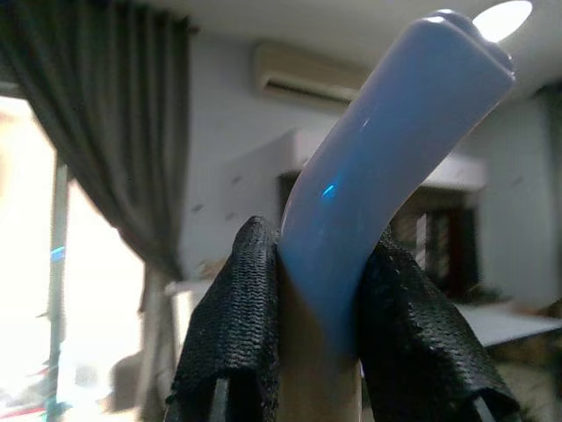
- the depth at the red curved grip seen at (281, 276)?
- The camera can't see the red curved grip from here.
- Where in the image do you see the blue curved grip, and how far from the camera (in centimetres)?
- (386, 149), 7.1 cm
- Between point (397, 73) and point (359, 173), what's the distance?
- Best guess: 2.1 cm.
